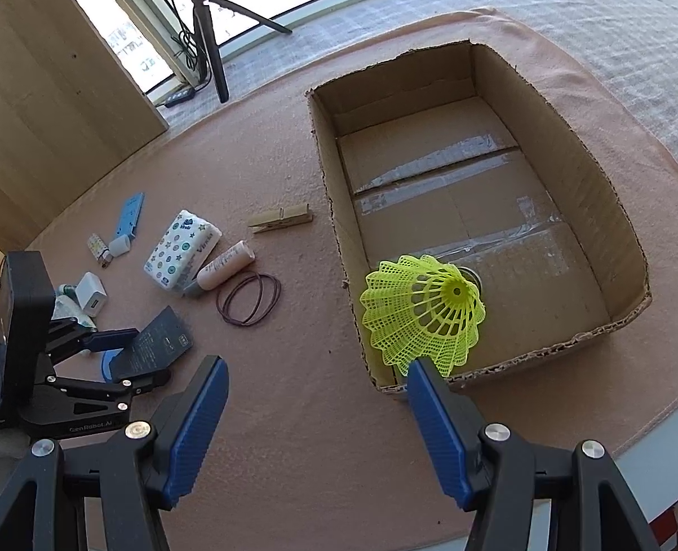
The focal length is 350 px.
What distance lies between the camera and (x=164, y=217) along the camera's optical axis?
37.3cm

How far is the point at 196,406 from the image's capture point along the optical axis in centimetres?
8.6

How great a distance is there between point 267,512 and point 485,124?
0.36 m

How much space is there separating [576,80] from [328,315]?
1.179 feet

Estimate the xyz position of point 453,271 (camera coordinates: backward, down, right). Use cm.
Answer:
(-16.8, -0.2, 5.7)

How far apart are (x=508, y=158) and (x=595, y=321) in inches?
5.82

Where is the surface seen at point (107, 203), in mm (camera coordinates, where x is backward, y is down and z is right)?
(-451, -113, -362)

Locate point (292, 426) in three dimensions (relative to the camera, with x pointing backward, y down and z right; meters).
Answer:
(-0.226, 0.105, -0.031)

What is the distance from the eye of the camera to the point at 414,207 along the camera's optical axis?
0.865ft

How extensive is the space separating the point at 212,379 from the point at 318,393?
0.14m

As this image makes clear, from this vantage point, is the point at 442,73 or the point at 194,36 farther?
the point at 194,36

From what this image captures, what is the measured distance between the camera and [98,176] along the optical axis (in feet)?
1.64

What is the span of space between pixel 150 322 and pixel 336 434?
0.673ft

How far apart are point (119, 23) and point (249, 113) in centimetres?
36.1

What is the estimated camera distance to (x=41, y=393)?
16.2 cm

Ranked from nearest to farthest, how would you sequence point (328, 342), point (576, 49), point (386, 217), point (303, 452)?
point (303, 452)
point (328, 342)
point (386, 217)
point (576, 49)

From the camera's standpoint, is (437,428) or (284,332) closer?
(437,428)

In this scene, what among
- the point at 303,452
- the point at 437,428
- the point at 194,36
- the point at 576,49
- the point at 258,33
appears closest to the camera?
the point at 437,428

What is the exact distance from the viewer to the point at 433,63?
265 mm

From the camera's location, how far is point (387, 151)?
0.29 meters

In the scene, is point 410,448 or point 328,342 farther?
point 328,342

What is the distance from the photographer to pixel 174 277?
0.29 m

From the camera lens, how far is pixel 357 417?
0.22m
